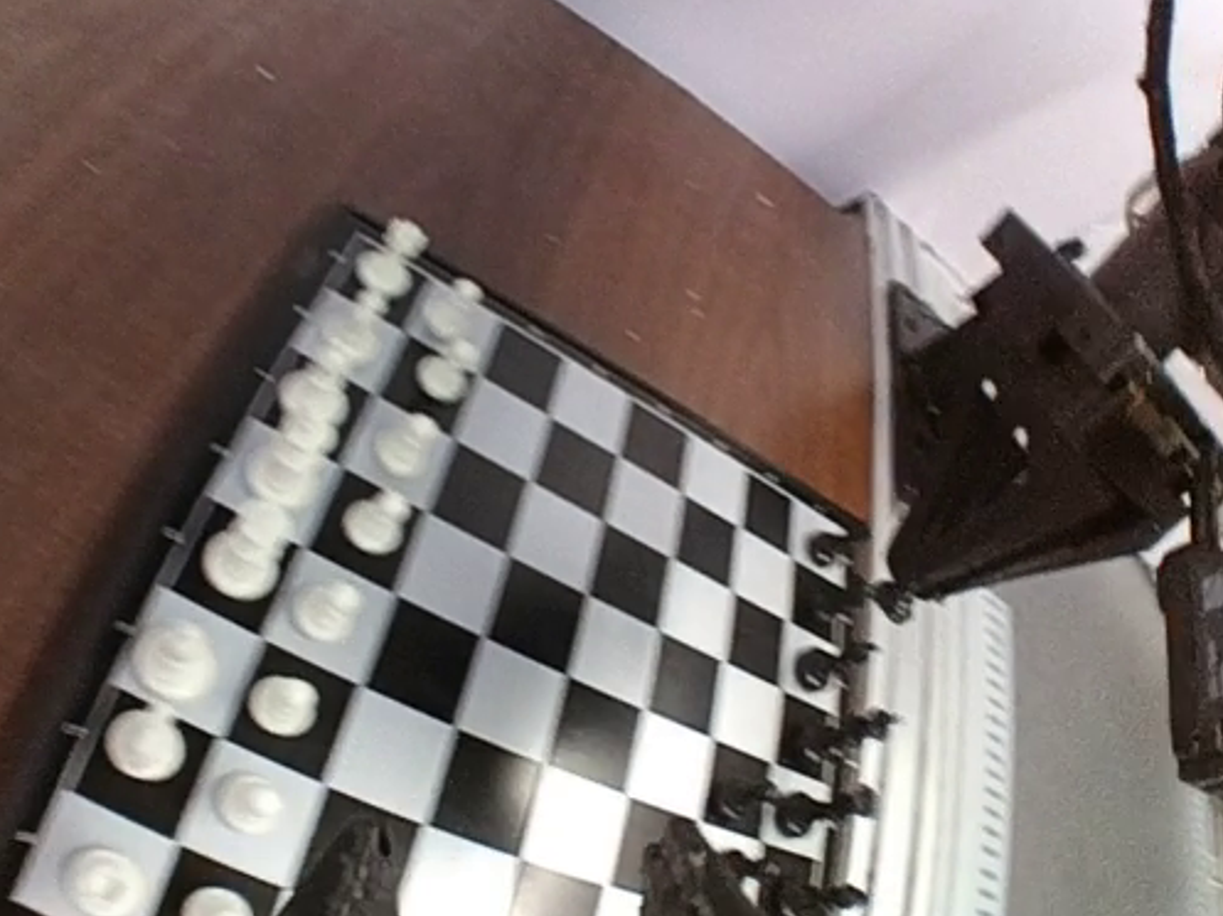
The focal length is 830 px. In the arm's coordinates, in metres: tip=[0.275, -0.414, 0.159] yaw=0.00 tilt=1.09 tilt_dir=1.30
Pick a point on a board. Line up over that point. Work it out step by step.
Board: at (591, 614)
Spot straight below the gripper: (274, 880)
Offset right in the picture ≈ 0.096 m
Offset up in the picture ≈ 0.097 m
Picture right, in the arm's axes = (cos(yaw), sin(yaw)) = (cos(0.00), sin(0.00)) = (1.000, 0.000)
Picture up, in the arm's axes = (-sin(yaw), cos(yaw)) = (0.000, 1.000)
Move = offset right * picture right + offset up * picture up = 0.096 * (1.000, 0.000) + 0.097 * (0.000, 1.000) = (0.096, 0.097) m
Target = tip + move = (0.275, -0.414) + (0.096, 0.097) = (0.371, -0.317) m
Length of the move = sqrt(0.096^2 + 0.097^2) = 0.136 m
Lined up before the move (within 0.02 m)? 0.136 >= 0.02, so no
